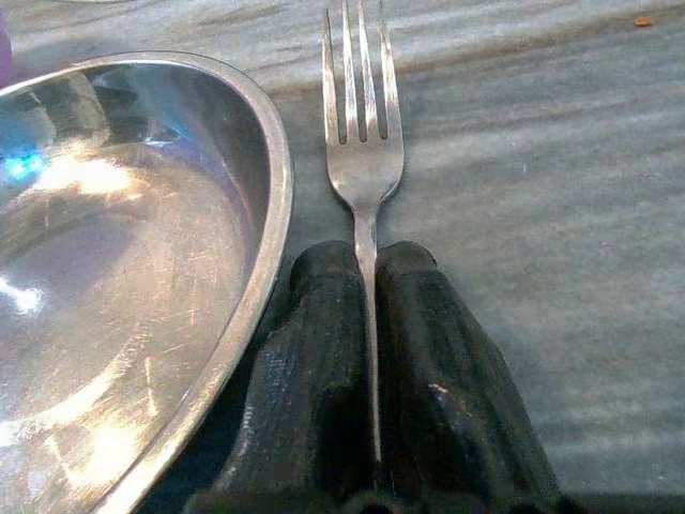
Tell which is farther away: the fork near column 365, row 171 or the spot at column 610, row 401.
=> The fork near column 365, row 171
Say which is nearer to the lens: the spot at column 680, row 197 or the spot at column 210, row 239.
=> The spot at column 680, row 197
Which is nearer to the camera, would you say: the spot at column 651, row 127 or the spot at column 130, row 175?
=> The spot at column 651, row 127
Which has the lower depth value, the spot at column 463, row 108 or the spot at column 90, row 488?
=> The spot at column 90, row 488
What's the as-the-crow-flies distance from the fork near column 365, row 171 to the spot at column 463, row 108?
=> 1.4 inches
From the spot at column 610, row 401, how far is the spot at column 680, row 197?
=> 2.1 inches
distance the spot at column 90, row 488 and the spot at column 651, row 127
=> 6.1 inches
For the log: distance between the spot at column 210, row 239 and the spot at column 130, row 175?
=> 2.0 inches
